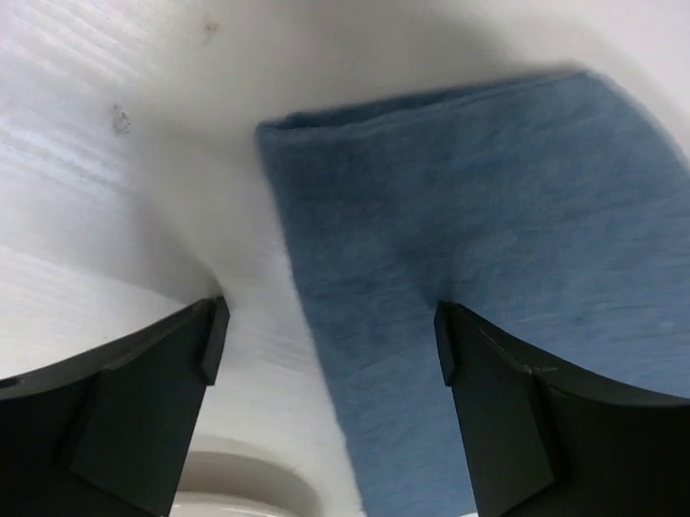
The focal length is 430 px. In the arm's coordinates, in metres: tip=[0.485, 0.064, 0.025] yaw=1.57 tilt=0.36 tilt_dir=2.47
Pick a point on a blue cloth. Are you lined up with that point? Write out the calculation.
Blue cloth: pixel (525, 201)
Going straight down, the gripper lands at: (326, 303)
Gap right in the image ~ 0.066 m
Gap up in the image ~ 0.037 m
Image right, in the arm's axes = (cos(yaw), sin(yaw)) = (cos(1.57), sin(1.57)) = (0.001, 1.000)
Image up, in the arm's axes = (-sin(yaw), cos(yaw)) = (-1.000, 0.001)
Move = gap right * image right + gap up * image up = 0.066 * (0.001, 1.000) + 0.037 * (-1.000, 0.001) = (-0.037, 0.066) m
New position = tip + move = (0.485, 0.064) + (-0.037, 0.066) = (0.448, 0.130) m
Distance to move = sqrt((-0.037)**2 + 0.066**2) = 0.076 m
Lined up (within 0.02 m)? 0.076 >= 0.02, so no
